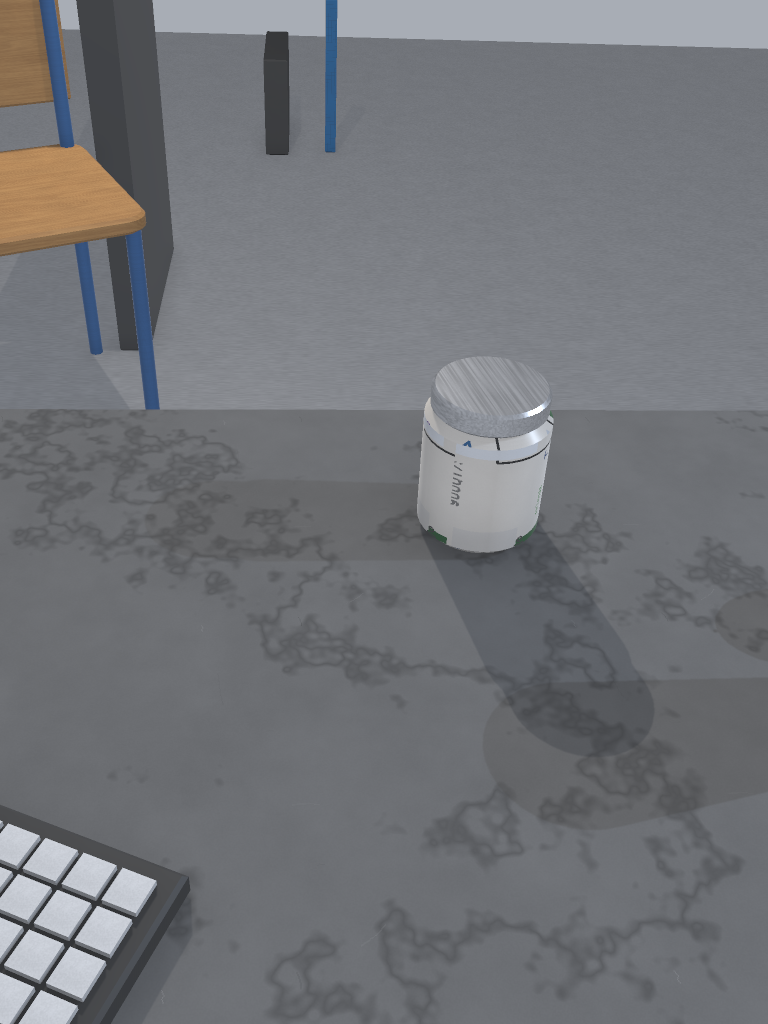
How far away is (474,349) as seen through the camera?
2.44m

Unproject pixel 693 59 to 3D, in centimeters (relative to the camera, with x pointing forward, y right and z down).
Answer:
(456.9, 134.3, -196.3)

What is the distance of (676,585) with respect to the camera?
624 millimetres

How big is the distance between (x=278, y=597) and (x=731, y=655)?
10.01 inches

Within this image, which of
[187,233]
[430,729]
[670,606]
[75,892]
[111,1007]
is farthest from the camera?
[187,233]

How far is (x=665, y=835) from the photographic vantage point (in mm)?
485

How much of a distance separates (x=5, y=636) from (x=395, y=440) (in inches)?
11.56

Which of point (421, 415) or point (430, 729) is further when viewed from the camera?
point (421, 415)

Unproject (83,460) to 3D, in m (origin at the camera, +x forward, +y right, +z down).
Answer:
(0.700, -0.200, -0.034)

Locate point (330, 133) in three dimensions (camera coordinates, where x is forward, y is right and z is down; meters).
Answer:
(3.408, -0.173, -1.225)

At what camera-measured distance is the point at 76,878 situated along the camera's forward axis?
43.6 centimetres

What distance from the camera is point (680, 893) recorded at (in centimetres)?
46.1

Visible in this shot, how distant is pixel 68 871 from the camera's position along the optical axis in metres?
0.44

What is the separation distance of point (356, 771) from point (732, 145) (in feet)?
12.05

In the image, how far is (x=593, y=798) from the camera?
0.50 metres

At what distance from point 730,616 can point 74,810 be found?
1.213ft

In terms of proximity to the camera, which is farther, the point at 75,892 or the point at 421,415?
the point at 421,415

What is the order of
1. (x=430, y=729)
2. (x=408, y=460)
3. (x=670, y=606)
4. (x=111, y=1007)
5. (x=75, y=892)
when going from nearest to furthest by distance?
1. (x=111, y=1007)
2. (x=75, y=892)
3. (x=430, y=729)
4. (x=670, y=606)
5. (x=408, y=460)

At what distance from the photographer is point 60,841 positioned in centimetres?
45.3

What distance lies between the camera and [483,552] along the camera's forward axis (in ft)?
2.09

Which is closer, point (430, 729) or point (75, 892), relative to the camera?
point (75, 892)

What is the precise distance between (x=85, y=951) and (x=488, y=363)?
38.0 centimetres

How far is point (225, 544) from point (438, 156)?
3.08m
